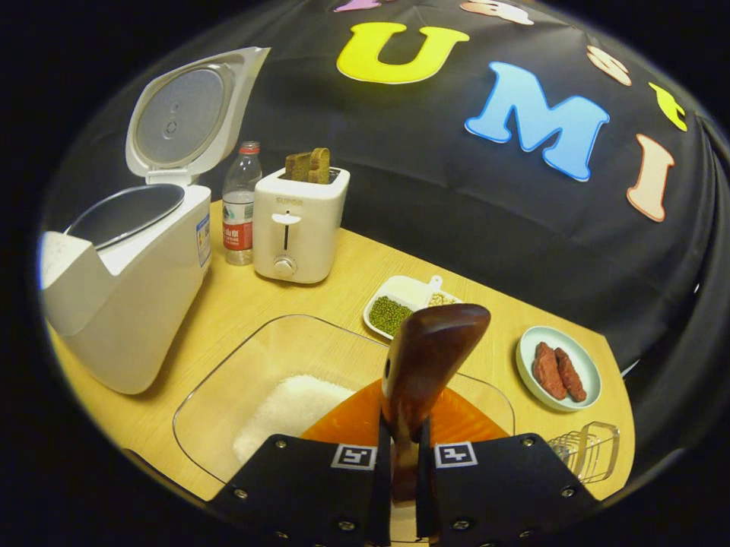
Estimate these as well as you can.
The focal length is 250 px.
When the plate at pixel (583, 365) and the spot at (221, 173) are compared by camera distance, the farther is the spot at (221, 173).
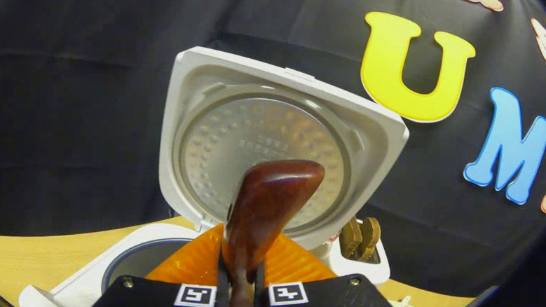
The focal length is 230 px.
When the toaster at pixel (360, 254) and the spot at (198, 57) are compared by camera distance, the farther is the toaster at pixel (360, 254).
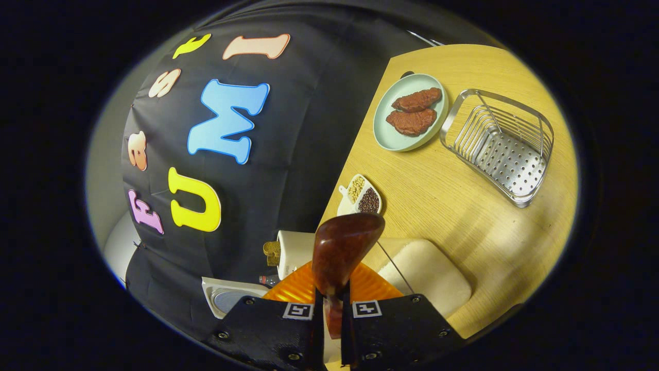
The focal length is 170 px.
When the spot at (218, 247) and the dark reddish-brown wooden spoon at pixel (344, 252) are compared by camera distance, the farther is the spot at (218, 247).
